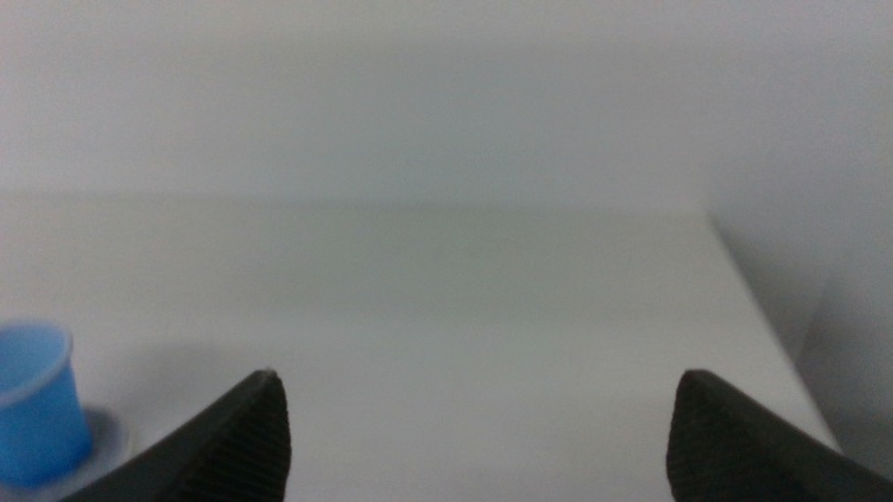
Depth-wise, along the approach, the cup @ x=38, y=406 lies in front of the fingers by 174 mm.
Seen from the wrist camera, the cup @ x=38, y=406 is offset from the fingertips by 215 mm to the left.
